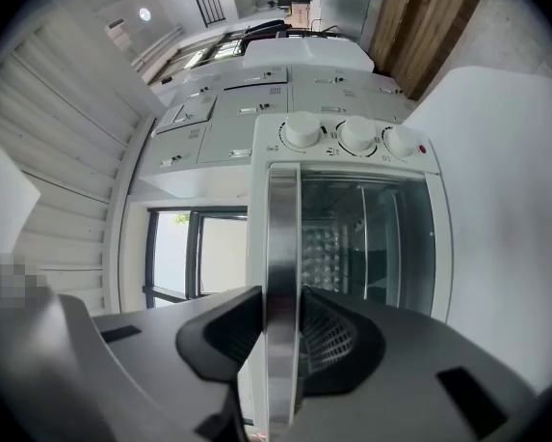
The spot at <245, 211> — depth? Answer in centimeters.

around 127.5 centimeters

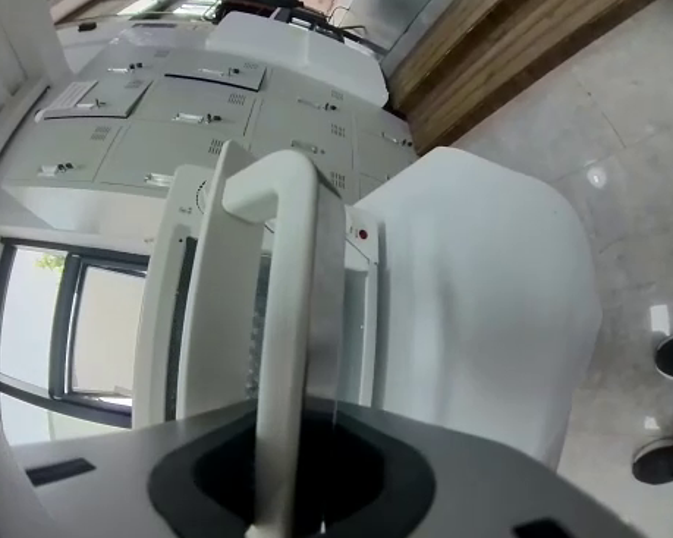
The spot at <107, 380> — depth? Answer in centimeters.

around 78.4 centimeters

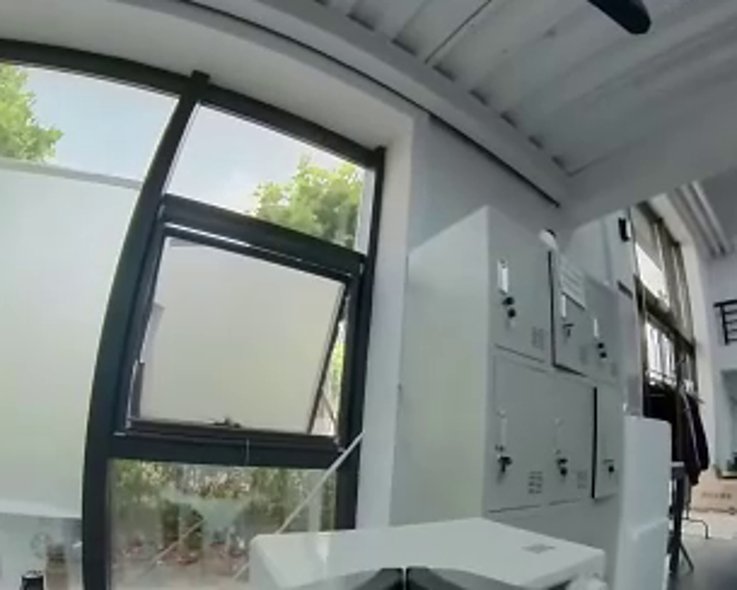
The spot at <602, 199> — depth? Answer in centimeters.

around 207.8 centimeters

